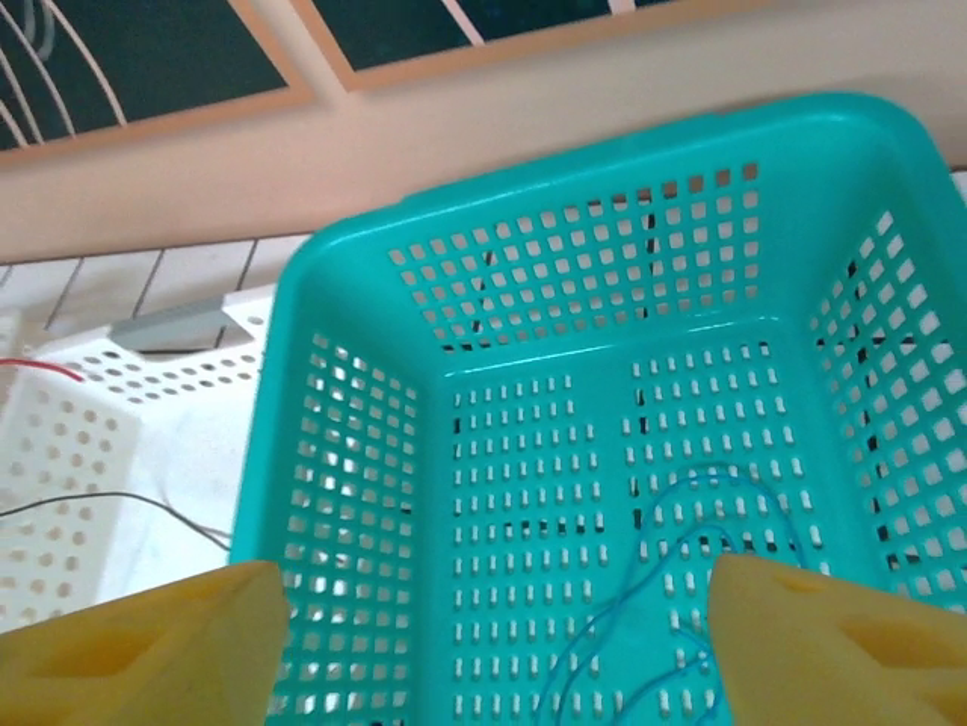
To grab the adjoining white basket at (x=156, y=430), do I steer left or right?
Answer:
Left
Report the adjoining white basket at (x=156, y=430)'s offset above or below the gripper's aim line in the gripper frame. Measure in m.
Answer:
Down by 0.143 meters
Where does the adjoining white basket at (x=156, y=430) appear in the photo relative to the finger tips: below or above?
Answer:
Above
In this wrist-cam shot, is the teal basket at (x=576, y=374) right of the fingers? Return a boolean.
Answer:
True
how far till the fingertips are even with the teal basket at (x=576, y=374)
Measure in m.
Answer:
0.216 meters
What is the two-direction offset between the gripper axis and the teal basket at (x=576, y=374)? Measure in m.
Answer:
Right by 0.047 meters, down by 0.072 meters
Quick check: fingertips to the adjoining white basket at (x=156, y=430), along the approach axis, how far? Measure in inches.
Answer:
10.7 inches
